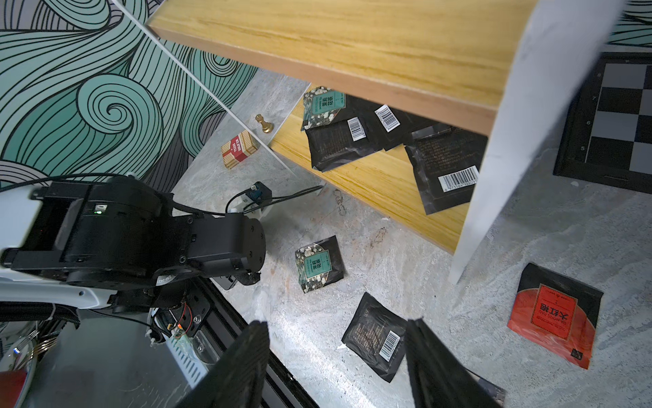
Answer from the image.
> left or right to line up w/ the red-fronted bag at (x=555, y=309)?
right
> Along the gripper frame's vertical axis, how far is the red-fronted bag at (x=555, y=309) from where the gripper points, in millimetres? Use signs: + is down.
151
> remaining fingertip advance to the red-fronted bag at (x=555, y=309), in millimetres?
137
